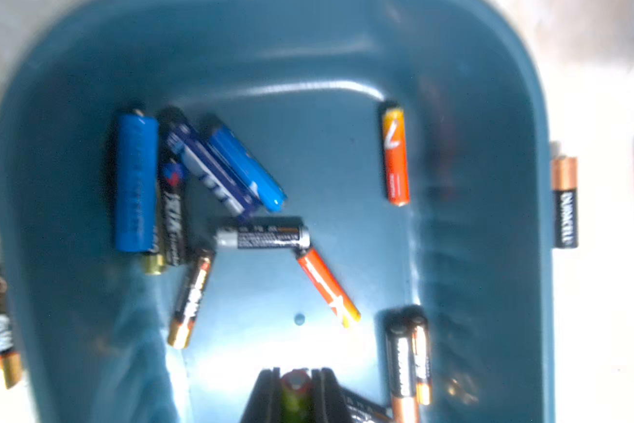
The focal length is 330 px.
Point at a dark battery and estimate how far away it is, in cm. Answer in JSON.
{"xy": [191, 293], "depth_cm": 14.7}
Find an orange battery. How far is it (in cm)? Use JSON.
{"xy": [392, 123], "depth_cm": 15.7}
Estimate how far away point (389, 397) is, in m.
0.177
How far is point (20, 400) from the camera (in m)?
0.146
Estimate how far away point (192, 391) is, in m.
0.158
